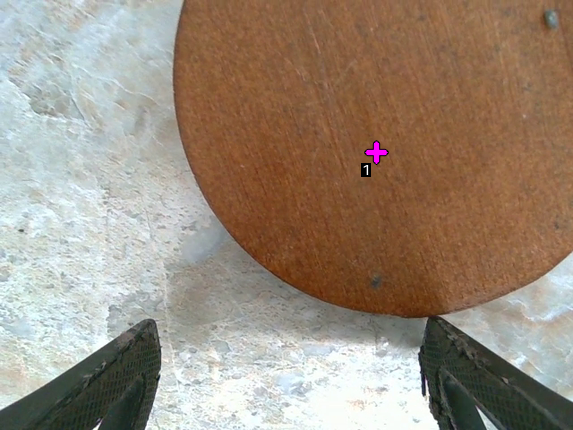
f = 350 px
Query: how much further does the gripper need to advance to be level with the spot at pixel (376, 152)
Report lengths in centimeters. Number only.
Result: 0.9
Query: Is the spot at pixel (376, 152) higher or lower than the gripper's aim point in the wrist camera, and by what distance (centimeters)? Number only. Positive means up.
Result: +4.9
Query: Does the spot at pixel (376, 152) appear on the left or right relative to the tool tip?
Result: right
